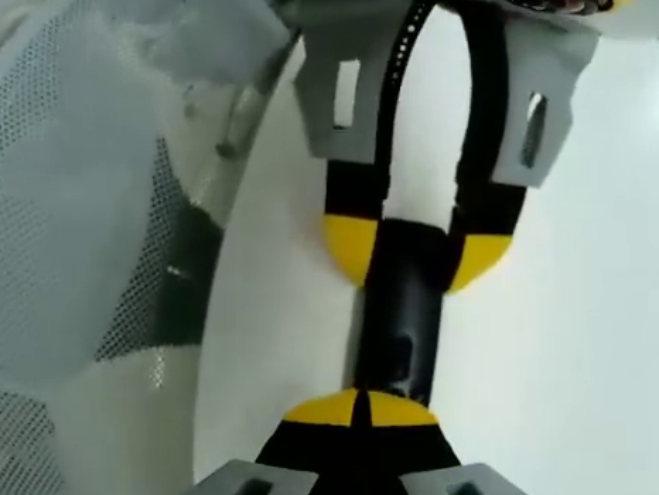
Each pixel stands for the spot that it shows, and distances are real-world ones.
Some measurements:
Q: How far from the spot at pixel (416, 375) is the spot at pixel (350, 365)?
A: I'd say 3.4 centimetres.
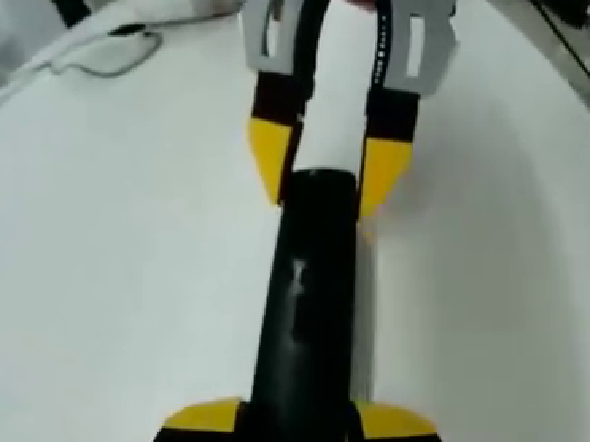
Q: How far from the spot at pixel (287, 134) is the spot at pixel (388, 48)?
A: I'd say 5.9 centimetres.
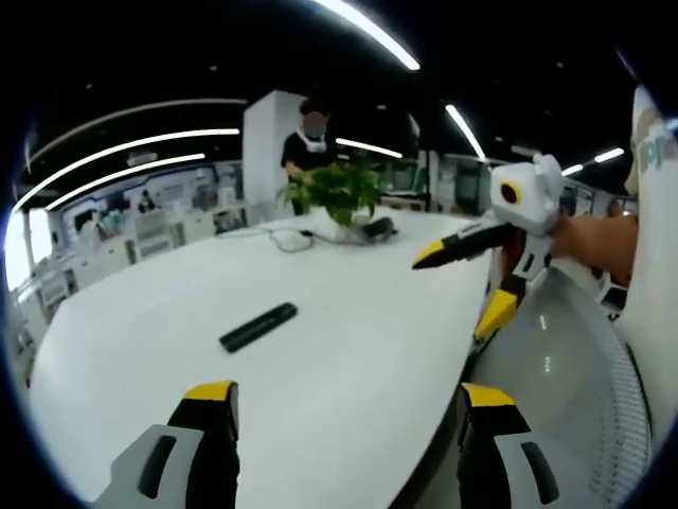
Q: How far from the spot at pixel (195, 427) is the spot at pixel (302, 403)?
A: I'd say 19.2 centimetres.
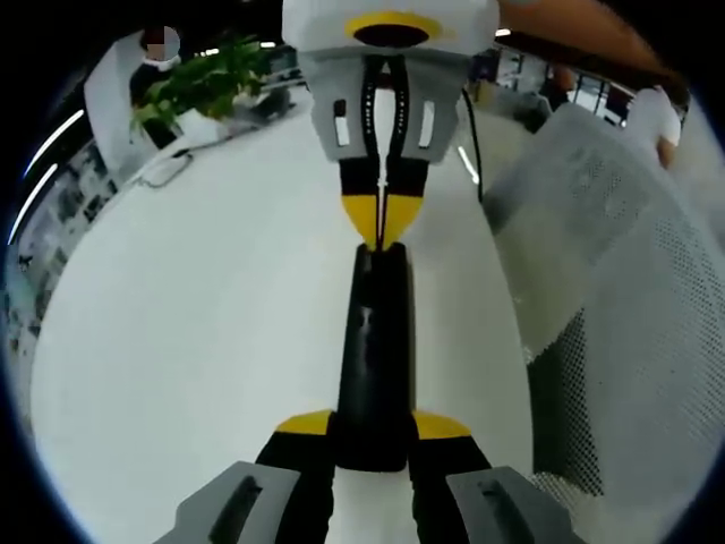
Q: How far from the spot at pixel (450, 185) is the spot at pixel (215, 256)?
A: I'd say 26.6 centimetres.
